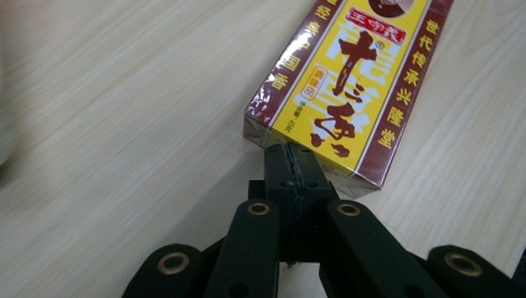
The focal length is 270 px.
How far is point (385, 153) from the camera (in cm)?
10.5
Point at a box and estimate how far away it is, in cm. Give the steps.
Pixel: (331, 103)
Opposite edges: (283, 53), (413, 103)
Apparent size = √((413 - 283)² + (103 - 53)²) = 139 px
Physical size ≈ 5.9 cm
Depth = focal length × physical size / apparent size = 270 × 5.9 / 139 = 11.5 cm
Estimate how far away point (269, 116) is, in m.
0.11
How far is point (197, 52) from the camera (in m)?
0.14
